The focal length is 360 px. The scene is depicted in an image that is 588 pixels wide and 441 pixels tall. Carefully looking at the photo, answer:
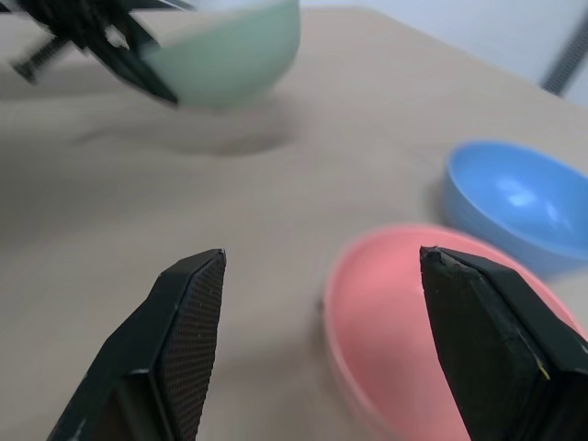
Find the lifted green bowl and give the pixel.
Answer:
(229, 50)

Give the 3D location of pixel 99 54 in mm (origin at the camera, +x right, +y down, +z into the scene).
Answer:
(-139, -121, 262)

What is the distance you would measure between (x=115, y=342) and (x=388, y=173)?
311mm

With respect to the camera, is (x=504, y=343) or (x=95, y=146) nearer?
(x=504, y=343)

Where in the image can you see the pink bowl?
(395, 322)

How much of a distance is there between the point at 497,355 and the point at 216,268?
0.06 m

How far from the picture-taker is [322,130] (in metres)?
0.38

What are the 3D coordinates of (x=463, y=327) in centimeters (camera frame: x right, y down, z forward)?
(3.6, 2.2, 7.5)

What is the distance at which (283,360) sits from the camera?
0.19 meters

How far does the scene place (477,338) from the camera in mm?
69

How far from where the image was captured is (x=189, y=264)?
86mm

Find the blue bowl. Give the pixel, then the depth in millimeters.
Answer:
(518, 203), 310 millimeters

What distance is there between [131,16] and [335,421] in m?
0.31

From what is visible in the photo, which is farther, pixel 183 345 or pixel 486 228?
pixel 486 228

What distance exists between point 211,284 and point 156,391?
33 mm

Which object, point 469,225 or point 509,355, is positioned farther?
point 469,225

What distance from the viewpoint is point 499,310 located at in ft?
0.22

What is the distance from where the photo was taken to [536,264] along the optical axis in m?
0.23

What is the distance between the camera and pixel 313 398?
18.1cm

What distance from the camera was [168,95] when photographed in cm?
27.4
